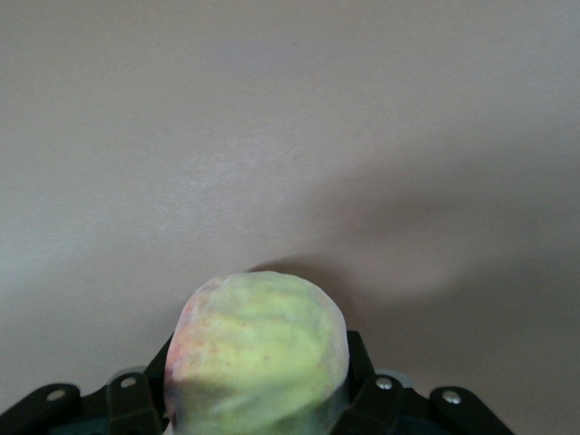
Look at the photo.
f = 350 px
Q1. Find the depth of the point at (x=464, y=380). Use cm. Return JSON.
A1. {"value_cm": 16.0}

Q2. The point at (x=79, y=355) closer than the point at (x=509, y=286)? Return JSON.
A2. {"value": false}

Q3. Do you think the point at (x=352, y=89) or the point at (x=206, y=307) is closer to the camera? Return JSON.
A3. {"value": "point at (x=206, y=307)"}

